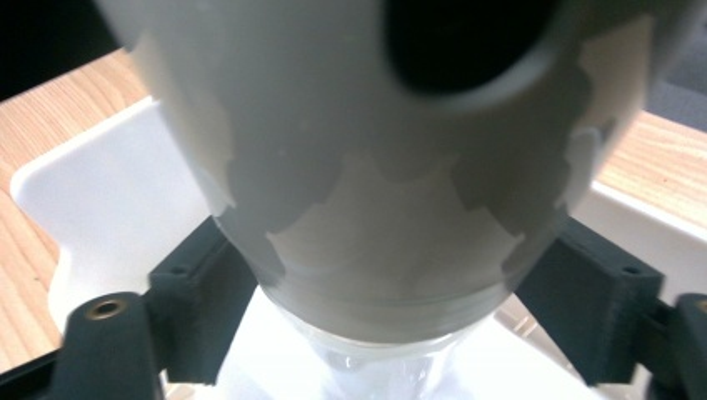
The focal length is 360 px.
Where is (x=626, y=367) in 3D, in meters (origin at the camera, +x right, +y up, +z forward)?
(0.054, -0.033, 0.070)

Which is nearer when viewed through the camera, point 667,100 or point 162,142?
point 162,142

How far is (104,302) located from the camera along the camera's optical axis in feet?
0.208

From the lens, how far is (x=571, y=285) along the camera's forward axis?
7.6 centimetres

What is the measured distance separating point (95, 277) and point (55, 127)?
7.98 inches

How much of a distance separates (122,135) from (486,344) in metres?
0.184

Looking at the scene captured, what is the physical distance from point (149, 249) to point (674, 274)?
21.3cm

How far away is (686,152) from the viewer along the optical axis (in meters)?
0.237

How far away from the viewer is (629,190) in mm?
221

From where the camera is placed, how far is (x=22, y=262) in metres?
0.214

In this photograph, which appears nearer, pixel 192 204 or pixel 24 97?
pixel 192 204

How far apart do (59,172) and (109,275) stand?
56 millimetres

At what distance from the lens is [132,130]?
0.149 metres

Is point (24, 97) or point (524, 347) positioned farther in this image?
point (24, 97)

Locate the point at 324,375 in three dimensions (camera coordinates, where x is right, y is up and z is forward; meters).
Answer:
(-0.013, -0.080, 0.165)

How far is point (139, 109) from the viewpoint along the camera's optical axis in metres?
0.148

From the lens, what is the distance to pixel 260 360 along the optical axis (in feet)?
0.562

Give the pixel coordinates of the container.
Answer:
(367, 167)
